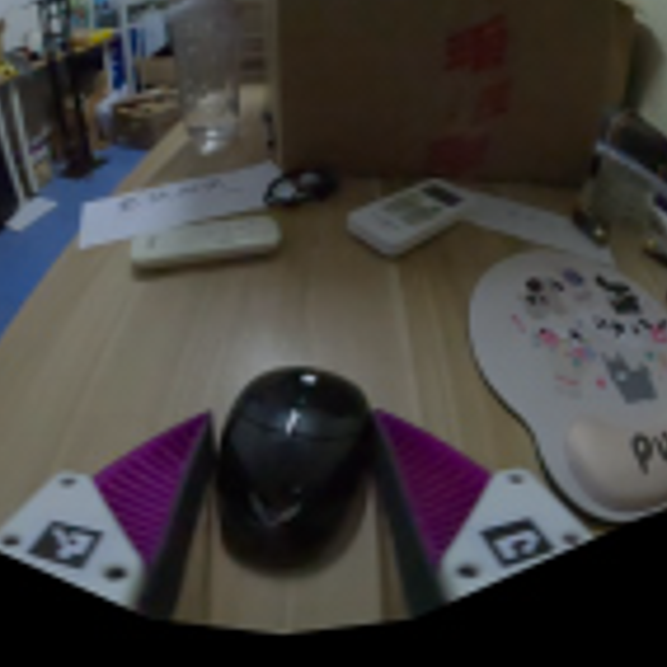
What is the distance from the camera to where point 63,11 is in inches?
54.49

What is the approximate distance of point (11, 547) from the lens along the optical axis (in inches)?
2.60

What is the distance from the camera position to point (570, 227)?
0.39 meters

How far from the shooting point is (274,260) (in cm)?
31.2

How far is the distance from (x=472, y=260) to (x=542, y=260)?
2.85 inches

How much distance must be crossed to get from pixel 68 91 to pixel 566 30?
2547 mm

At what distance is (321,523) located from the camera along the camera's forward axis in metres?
0.15

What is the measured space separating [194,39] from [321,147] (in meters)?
0.20

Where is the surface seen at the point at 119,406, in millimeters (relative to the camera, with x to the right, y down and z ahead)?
(-119, 46, 210)

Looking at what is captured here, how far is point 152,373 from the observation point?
0.751ft

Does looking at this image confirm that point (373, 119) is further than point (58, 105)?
No

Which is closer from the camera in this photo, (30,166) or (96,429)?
(96,429)

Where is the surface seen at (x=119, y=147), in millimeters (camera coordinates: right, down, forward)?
(-1411, -1199, 2258)

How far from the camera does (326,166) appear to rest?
1.340ft

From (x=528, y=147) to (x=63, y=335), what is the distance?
0.51m

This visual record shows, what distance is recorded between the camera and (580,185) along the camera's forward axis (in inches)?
18.39

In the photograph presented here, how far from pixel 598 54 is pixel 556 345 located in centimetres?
37.5

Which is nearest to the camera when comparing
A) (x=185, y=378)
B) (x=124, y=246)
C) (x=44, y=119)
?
(x=185, y=378)

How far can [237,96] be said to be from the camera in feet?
1.45

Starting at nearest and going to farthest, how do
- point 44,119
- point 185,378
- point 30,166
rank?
1. point 185,378
2. point 30,166
3. point 44,119

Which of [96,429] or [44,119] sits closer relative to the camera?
[96,429]

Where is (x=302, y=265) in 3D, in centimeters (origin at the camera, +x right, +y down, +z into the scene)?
(-2.3, -5.2, 31.1)

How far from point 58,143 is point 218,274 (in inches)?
101.69
